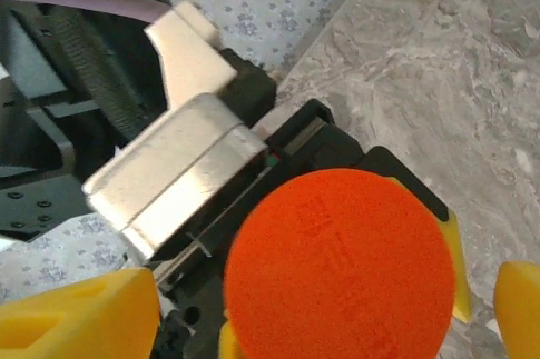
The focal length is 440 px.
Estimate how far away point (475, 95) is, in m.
0.561
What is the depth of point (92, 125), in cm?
21.3
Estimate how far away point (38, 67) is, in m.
0.175
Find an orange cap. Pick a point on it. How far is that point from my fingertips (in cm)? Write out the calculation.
Where the fingertips would meet: pixel (325, 287), depth ≈ 9.3 cm
Orange cap: pixel (340, 278), depth ≈ 9.0 cm
Ahead = object depth - fingertip depth = 9.0 - 9.3 = -0.3 cm
Right of the fingertips ≈ 0.3 cm
Down from the fingertips ≈ -0.3 cm
Distance = √(ahead² + right² + down²) = √((-0.3)² + 0.3² + (-0.3)²) = 0.5 cm
